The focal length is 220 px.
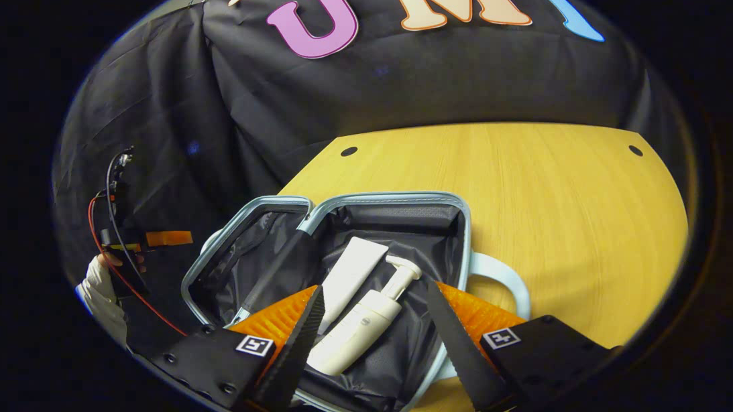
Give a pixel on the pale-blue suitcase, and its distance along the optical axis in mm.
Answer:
[400, 195], 317 mm

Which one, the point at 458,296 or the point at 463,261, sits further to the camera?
the point at 463,261

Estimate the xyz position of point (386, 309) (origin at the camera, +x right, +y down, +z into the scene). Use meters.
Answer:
(0.023, 0.140, 0.228)

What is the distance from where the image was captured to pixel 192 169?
0.618 meters

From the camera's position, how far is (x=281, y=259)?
0.290 meters

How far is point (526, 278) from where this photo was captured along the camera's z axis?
0.684 ft

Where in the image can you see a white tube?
(355, 272)

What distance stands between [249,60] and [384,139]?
0.643 m

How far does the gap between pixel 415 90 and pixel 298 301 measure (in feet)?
2.075

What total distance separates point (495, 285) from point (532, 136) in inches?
18.90

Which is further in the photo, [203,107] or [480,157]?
[203,107]

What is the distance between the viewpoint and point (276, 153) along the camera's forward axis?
87.0cm

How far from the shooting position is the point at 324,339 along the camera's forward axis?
208mm

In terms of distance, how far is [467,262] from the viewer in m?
0.202

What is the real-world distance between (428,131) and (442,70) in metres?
0.221

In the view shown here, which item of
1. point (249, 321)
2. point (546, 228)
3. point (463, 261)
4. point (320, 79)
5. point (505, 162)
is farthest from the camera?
point (320, 79)

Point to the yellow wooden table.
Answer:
(567, 220)

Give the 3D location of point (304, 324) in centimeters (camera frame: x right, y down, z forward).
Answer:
(-3.1, 6.8, 8.9)

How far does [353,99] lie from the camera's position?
610 millimetres

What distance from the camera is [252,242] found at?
16.31 inches

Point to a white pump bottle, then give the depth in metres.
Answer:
[366, 319], 0.221 metres
